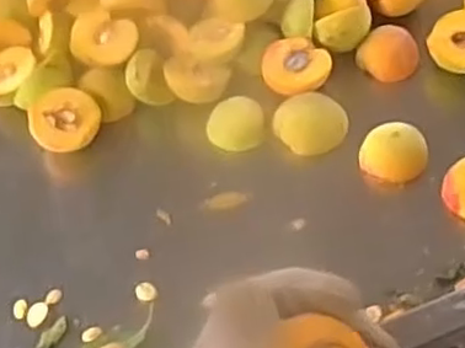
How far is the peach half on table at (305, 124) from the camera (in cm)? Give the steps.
Edges: (272, 124), (349, 124)
True size ~ 6.8 cm
Apparent size = 349 - 272 = 77 px
Focal length ~ 770 px
Distance = focal length * true size / apparent size = 770 * 6.8 / 77 = 68.0 cm
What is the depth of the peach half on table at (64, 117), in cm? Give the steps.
Edges: (27, 120), (102, 120)
True size ~ 6.7 cm
Apparent size = 102 - 27 = 75 px
Distance = focal length * true size / apparent size = 770 * 6.7 / 75 = 68.8 cm
